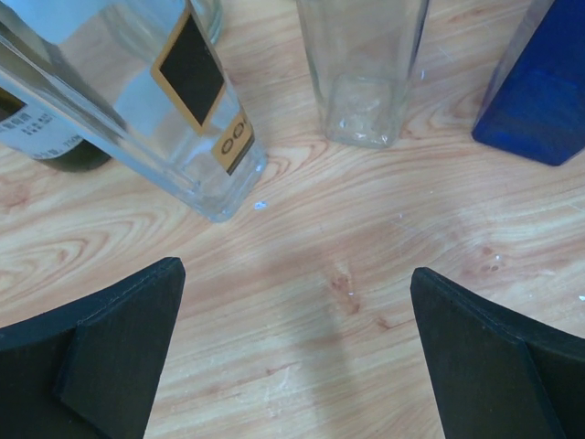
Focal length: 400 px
Quick one: the spot at (448, 270) or the spot at (128, 211), which is farther out from the camera?
The spot at (128, 211)
What depth does the camera see the spot at (261, 223) at (mm)?
267 mm
how far the spot at (261, 223) from the spot at (128, 211)
[mm]
99 mm
Less than 200 mm between the lens and the spot at (268, 181)? Return a boolean.
False
What's the distance between the spot at (268, 181) and the spot at (452, 172) (mm)?
123 mm
Q: distance between the spot at (92, 358) and the spot at (448, 270) (mm)?
208 mm
